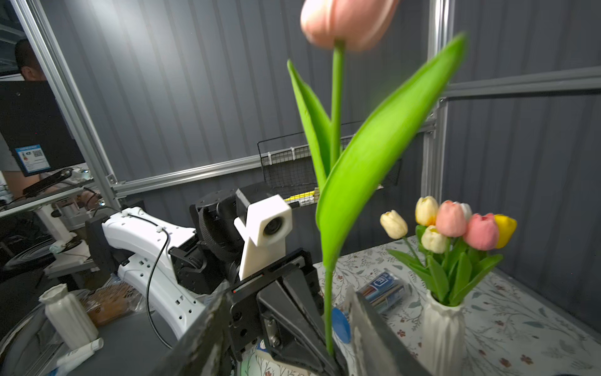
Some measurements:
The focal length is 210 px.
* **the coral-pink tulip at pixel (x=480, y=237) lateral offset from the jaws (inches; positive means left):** -9.6
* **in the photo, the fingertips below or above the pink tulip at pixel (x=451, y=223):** below
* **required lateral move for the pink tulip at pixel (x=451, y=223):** right
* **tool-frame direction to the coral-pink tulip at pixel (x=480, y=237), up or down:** down
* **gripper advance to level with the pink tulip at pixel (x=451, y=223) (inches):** 6.6
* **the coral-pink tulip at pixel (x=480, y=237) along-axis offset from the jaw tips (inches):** 6.1
